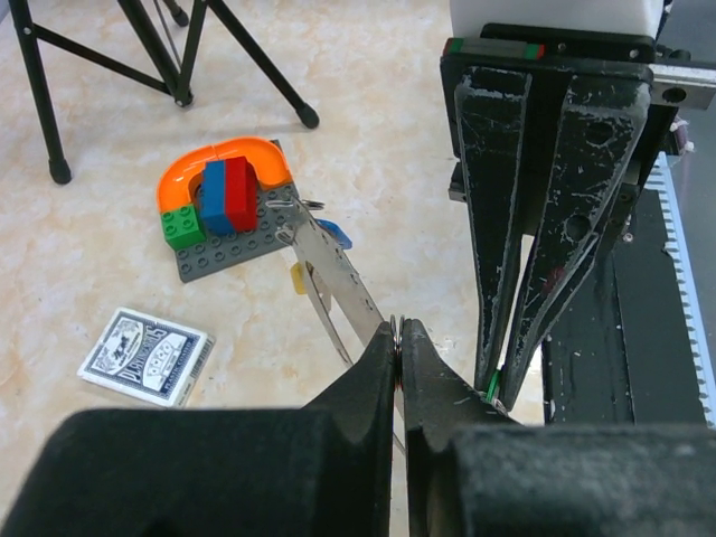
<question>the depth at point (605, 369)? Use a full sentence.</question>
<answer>The camera sees point (605, 369) at a depth of 0.370 m.</answer>
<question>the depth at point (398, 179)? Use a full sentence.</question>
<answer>The camera sees point (398, 179) at a depth of 0.489 m.</answer>
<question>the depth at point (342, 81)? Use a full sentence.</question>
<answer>The camera sees point (342, 81) at a depth of 0.567 m.</answer>
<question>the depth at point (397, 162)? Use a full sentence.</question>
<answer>The camera sees point (397, 162) at a depth of 0.499 m.</answer>
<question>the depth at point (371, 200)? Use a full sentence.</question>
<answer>The camera sees point (371, 200) at a depth of 0.480 m.</answer>
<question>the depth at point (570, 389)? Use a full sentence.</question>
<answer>The camera sees point (570, 389) at a depth of 0.369 m.</answer>
